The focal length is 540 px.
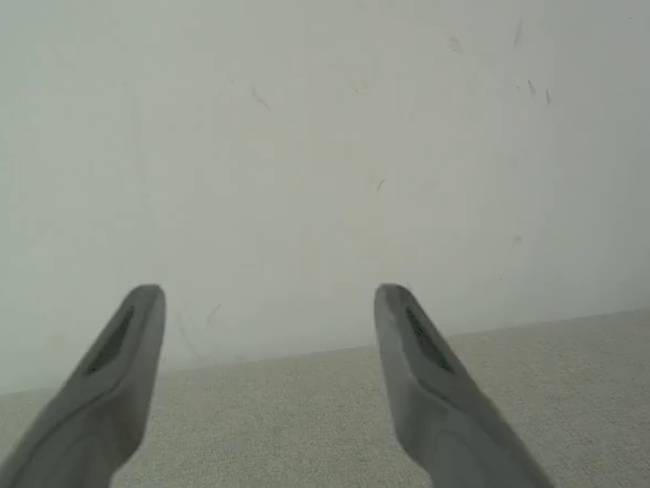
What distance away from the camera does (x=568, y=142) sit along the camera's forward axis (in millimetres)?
603

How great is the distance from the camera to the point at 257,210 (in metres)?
0.585

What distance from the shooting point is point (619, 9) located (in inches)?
22.03

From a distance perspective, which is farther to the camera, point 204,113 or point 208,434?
point 204,113

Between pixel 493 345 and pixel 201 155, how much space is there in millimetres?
335

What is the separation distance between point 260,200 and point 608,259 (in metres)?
0.415

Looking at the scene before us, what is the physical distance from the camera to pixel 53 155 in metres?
0.536

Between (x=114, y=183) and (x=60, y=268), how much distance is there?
11.7 centimetres

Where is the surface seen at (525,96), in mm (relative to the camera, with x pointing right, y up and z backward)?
(209, 155, -579)

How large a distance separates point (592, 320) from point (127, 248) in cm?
46.7

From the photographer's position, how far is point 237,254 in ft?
1.967

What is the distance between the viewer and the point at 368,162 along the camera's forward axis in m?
0.582

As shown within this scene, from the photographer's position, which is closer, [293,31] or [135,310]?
[135,310]

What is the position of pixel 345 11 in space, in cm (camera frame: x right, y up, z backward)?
(1.9, 22.7, -52.7)

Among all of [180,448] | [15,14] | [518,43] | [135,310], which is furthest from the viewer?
[518,43]

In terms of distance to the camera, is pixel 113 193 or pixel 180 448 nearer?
pixel 180 448

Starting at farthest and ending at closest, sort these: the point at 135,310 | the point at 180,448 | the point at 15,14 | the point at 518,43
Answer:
1. the point at 518,43
2. the point at 15,14
3. the point at 180,448
4. the point at 135,310

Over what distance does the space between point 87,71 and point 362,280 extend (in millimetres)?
366

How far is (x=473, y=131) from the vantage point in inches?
23.05

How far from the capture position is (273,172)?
1.880ft

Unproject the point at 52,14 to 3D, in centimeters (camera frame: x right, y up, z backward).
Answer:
(-26.1, 21.9, -49.3)

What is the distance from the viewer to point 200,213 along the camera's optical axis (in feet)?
1.897

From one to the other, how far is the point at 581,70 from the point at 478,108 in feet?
0.374
